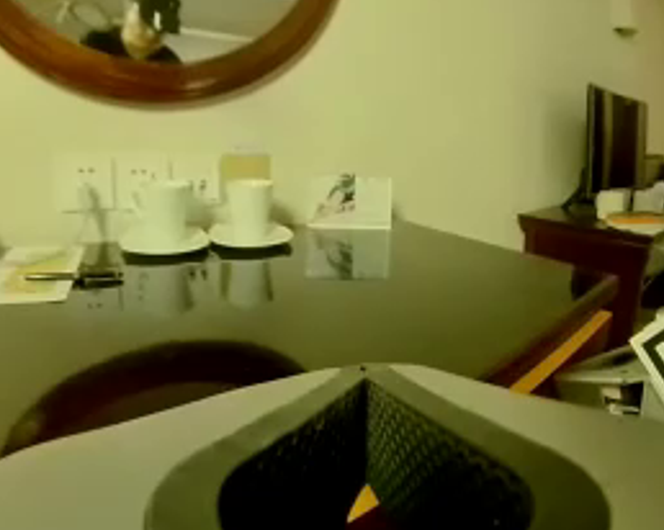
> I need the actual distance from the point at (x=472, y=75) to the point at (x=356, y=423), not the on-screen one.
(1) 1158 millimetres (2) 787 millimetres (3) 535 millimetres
(1) 1158 millimetres
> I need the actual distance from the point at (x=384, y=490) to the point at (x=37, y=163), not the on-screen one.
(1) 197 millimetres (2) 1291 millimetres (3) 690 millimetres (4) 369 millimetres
(3) 690 millimetres
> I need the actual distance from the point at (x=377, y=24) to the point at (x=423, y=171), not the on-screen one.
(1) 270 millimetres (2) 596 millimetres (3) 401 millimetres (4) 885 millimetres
(3) 401 millimetres
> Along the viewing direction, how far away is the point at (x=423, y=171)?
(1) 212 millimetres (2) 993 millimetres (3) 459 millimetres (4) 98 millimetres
(2) 993 millimetres
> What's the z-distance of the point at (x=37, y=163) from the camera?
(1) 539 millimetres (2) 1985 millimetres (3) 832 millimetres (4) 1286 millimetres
(1) 539 millimetres
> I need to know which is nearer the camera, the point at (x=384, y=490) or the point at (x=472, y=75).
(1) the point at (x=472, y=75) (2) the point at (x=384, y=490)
(2) the point at (x=384, y=490)
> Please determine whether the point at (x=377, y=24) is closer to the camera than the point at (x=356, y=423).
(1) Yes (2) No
(2) No
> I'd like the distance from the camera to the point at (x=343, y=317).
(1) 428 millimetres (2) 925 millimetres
(1) 428 millimetres
